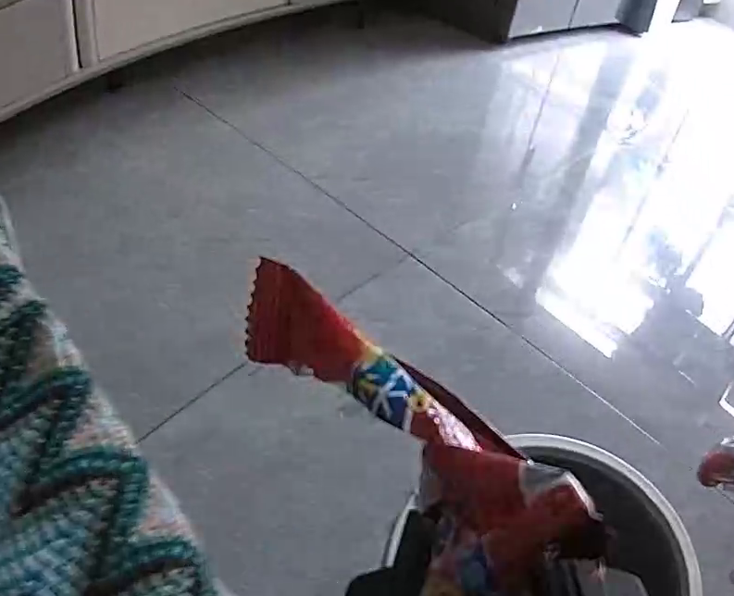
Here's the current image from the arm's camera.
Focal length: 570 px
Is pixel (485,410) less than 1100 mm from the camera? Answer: yep
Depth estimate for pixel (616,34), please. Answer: 2108 mm
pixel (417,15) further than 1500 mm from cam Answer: yep
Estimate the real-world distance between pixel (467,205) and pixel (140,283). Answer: 623 mm
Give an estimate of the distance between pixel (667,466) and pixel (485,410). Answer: 290 mm
